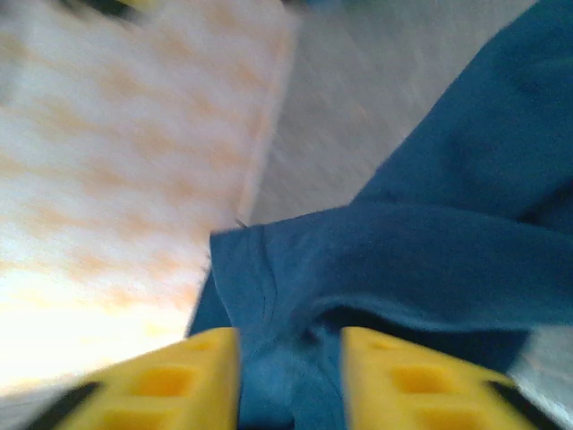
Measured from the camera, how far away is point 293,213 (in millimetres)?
500

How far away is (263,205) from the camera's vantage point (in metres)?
0.559

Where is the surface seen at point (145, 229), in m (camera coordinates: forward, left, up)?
(0.582, 0.242, -0.030)

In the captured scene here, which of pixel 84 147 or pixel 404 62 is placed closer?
pixel 404 62

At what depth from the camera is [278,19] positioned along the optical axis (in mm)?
591

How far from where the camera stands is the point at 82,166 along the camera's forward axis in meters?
0.496

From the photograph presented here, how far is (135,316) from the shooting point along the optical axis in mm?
625

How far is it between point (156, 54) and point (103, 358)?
520 millimetres

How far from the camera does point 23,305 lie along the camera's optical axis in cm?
51.3

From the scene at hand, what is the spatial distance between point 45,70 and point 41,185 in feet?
0.496

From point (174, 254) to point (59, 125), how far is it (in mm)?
272

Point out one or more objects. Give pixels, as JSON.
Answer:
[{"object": "navy t-shirt", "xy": [421, 224]}]

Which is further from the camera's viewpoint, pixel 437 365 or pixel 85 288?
pixel 85 288

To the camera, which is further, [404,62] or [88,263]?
[88,263]

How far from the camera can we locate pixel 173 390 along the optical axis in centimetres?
7.2

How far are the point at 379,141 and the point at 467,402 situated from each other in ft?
1.180

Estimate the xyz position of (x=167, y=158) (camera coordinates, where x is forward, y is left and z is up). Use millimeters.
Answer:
(564, 198, 87)

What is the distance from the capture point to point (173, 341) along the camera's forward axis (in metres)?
0.692
